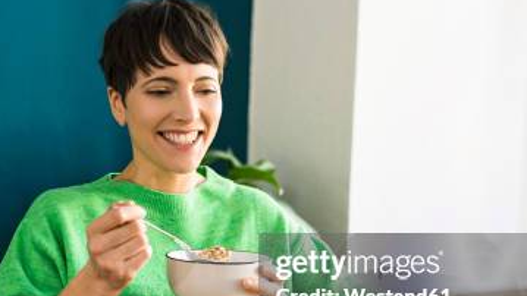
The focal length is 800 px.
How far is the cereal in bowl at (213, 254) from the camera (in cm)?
106.2
